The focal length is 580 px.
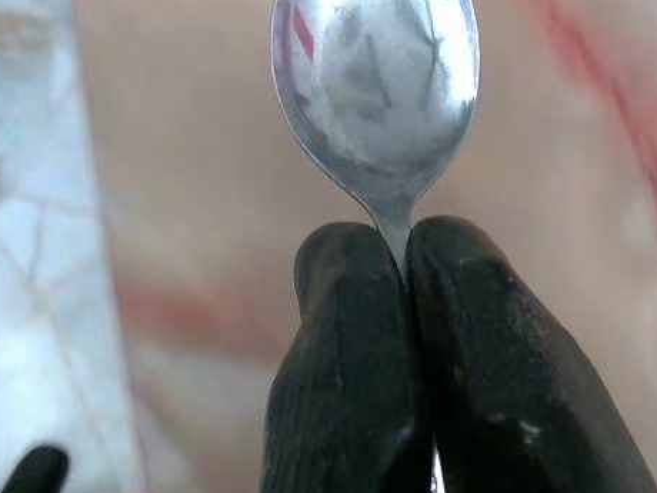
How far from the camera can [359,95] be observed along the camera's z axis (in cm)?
10.7

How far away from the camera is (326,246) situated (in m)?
0.088

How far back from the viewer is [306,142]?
0.109 m

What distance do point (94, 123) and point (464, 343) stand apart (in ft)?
0.443

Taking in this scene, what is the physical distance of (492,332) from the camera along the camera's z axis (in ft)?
0.205

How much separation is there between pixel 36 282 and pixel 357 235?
2.818ft

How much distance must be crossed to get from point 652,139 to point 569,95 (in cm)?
2.5

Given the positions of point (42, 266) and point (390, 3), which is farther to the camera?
point (42, 266)

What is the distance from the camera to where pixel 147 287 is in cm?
13.6

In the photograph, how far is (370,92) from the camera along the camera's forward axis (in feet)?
0.350

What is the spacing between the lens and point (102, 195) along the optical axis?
0.494ft

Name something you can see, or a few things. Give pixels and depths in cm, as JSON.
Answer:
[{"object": "spoon", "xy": [374, 60], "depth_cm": 10.6}]

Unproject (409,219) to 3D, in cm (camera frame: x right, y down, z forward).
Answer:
(1.5, -0.5, 10.8)

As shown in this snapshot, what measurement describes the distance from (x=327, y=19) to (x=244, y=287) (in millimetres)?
62

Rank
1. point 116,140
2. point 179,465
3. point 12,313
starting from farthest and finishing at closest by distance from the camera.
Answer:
point 12,313 → point 116,140 → point 179,465

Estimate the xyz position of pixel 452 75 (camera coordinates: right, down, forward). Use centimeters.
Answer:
(2.4, -3.3, 11.0)

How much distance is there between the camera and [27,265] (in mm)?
847

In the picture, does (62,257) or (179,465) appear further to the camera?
(62,257)
